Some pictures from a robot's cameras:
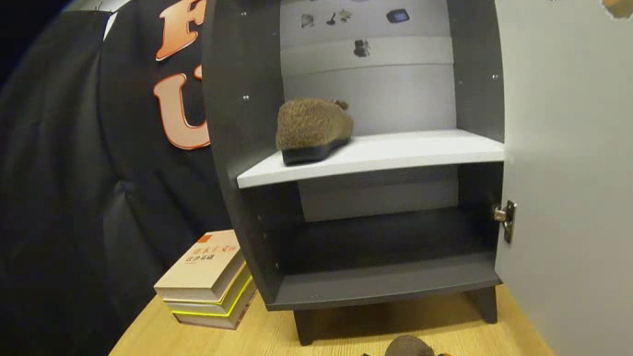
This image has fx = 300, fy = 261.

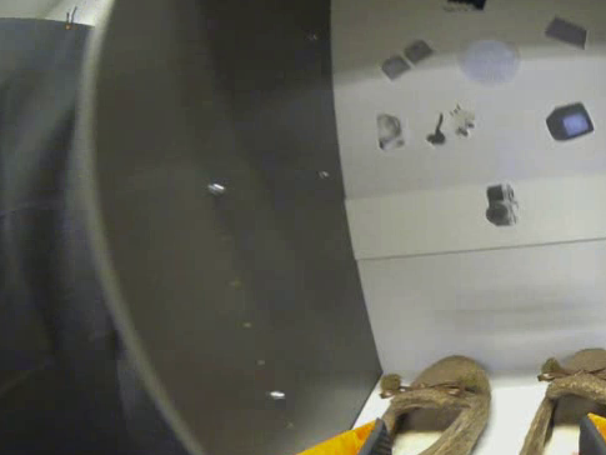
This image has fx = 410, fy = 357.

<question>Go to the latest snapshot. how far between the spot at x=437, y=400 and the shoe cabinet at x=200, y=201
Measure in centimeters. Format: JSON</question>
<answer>{"answer_cm": 22.4}</answer>
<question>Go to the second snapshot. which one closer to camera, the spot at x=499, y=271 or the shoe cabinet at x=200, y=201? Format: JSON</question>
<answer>{"answer": "shoe cabinet at x=200, y=201"}</answer>
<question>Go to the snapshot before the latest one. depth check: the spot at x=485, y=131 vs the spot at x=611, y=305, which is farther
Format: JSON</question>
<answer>{"answer": "spot at x=485, y=131"}</answer>
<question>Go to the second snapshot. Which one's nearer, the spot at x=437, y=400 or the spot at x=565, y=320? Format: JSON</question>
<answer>{"answer": "spot at x=437, y=400"}</answer>
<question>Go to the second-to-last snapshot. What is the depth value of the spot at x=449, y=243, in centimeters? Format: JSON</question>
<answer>{"answer_cm": 42.7}</answer>
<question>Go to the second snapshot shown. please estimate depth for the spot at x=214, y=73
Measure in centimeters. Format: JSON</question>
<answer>{"answer_cm": 24.7}</answer>
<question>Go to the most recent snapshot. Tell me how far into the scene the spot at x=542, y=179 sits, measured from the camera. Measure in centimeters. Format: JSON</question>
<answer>{"answer_cm": 33.7}</answer>
